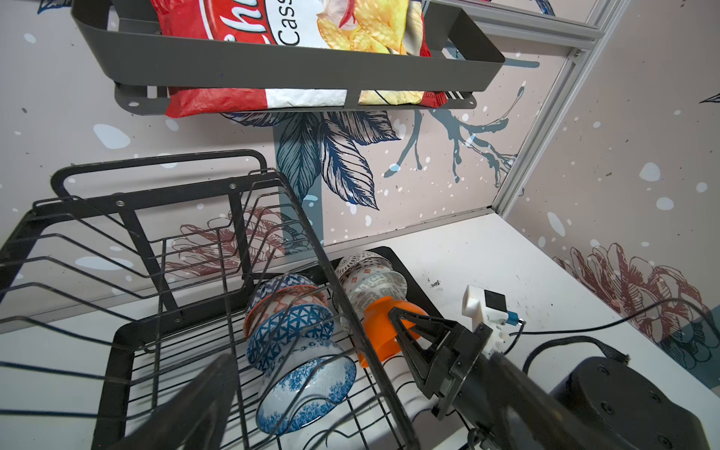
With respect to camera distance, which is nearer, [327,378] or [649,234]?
[327,378]

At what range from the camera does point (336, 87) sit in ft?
0.81

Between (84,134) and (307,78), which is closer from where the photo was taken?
(307,78)

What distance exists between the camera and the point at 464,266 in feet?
1.87

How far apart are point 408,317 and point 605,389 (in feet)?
0.57

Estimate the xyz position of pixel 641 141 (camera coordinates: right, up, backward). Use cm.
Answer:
(55.8, 14.3, -49.8)

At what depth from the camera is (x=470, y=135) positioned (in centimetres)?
59.7

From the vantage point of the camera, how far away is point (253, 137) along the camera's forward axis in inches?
15.89

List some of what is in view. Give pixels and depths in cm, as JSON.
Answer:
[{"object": "salmon-patterned bowl", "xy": [286, 298], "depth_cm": 31.9}, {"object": "orange bowl", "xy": [380, 331], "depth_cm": 31.7}, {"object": "grey-green bowl", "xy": [380, 290], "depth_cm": 38.0}, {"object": "raised basket tier", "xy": [175, 195], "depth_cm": 25.1}, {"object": "blue-and-white floral bowl", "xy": [308, 385], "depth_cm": 28.4}, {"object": "blue geometric bowl", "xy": [291, 331], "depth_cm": 30.0}]

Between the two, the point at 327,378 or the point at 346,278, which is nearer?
the point at 327,378

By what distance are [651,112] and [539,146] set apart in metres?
0.20

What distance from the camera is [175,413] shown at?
6.7 centimetres

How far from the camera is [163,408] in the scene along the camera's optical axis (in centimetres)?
6.8

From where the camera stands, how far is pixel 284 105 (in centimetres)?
23.9

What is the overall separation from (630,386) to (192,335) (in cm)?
49.2

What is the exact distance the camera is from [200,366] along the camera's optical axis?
35.8 centimetres

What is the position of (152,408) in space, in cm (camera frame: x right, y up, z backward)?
(-23.6, -20.3, -29.0)

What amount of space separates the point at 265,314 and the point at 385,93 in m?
0.28
